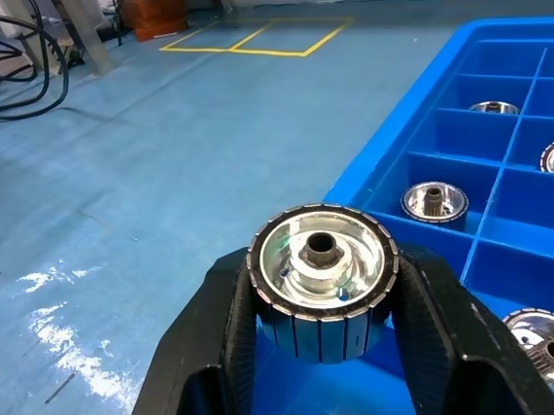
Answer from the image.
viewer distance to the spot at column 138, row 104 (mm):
492
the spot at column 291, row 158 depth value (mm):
314
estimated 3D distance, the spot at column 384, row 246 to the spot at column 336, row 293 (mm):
17
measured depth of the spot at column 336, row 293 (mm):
85
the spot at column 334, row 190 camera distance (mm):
161
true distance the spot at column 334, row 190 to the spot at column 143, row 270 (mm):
148
